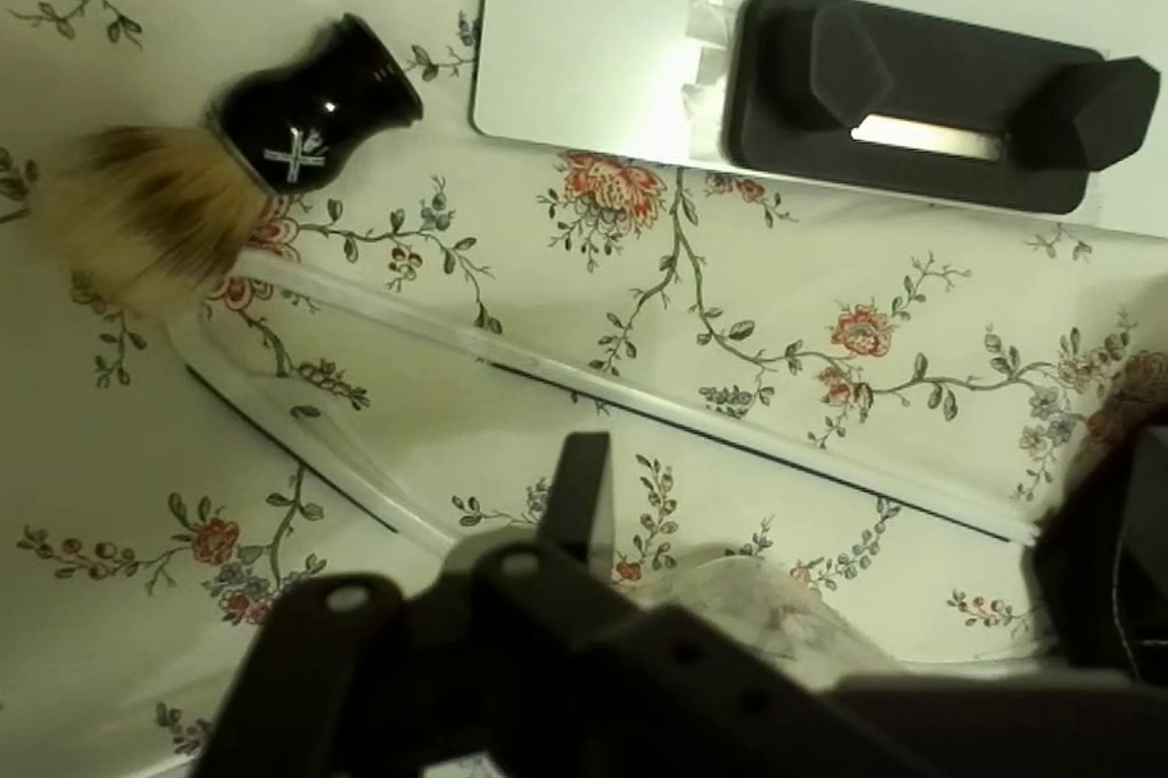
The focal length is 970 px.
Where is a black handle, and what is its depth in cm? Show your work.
Location: (968, 79)
Edges: (728, 71), (1141, 144)
Size in the image = √((1141 - 728)² + (144 - 71)²) = 419 px
Physical size ≈ 15.0 cm
Distance = focal length · physical size / size in the image = 970 · 15.0 / 419 = 34.7 cm
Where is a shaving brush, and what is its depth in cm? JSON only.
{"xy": [230, 165], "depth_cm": 27.8}
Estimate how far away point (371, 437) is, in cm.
33.0
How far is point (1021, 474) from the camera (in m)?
0.399
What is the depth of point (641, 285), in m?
0.344
